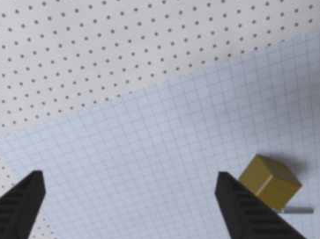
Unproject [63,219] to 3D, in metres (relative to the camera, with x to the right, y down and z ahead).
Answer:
(-0.100, 0.103, 0.285)

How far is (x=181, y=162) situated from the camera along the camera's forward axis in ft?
0.87

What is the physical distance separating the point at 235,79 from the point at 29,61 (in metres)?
0.16

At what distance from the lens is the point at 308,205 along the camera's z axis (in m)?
0.31

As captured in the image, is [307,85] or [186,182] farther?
[186,182]

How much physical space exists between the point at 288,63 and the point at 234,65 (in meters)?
0.04

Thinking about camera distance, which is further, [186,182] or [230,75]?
[186,182]

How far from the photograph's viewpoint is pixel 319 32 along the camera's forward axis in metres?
0.22

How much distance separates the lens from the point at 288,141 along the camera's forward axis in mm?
267

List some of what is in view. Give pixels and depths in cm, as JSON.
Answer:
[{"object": "cube", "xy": [270, 181], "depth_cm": 24.3}]

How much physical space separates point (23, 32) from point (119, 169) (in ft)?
0.47

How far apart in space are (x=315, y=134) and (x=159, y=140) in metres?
0.14

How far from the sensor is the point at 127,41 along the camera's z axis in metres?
0.21

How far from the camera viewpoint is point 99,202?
27.9cm

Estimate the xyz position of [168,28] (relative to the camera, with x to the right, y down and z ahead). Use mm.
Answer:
(6, -68, 206)

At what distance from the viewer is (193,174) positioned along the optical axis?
0.27m

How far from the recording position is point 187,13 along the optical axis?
20.3 cm
